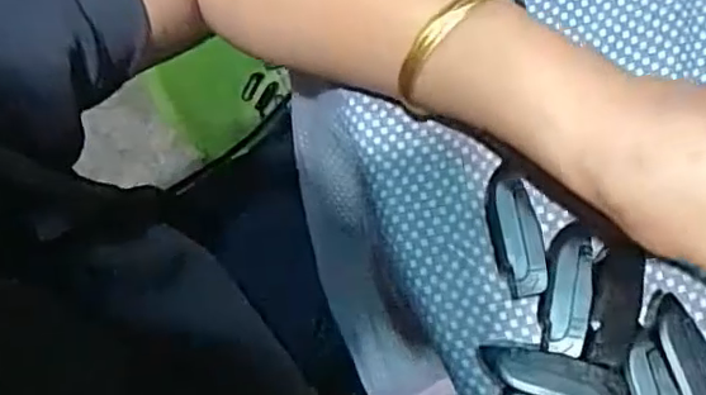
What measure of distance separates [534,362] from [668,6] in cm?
17.4

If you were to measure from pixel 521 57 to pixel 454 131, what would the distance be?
0.248 ft

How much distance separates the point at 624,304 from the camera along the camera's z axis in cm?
28.2

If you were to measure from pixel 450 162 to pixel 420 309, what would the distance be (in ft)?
0.21

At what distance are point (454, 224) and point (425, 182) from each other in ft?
0.07

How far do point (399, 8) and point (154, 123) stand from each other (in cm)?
81.6

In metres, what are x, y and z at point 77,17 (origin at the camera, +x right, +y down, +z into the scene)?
(-0.099, -0.065, 0.267)

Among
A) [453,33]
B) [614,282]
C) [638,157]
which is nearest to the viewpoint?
[638,157]

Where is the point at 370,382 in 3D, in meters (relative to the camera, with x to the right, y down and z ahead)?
(0.015, 0.152, 0.594)

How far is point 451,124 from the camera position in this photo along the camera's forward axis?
31.6cm

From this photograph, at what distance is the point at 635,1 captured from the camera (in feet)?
1.06

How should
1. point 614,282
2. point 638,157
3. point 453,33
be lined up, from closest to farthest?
point 638,157 → point 453,33 → point 614,282

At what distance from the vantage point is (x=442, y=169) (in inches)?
12.28

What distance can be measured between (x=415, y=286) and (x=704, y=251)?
120mm

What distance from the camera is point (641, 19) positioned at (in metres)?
0.32

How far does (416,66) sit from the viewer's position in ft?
0.88

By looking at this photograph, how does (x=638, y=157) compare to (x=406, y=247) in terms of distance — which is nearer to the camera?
(x=638, y=157)

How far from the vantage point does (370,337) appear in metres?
0.55

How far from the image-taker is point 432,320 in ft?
0.98

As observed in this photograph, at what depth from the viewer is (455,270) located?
0.987ft

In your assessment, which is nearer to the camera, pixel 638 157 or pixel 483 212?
pixel 638 157

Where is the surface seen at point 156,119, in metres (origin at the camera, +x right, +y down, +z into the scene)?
(-0.275, -0.109, 1.037)

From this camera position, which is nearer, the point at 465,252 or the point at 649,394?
the point at 649,394
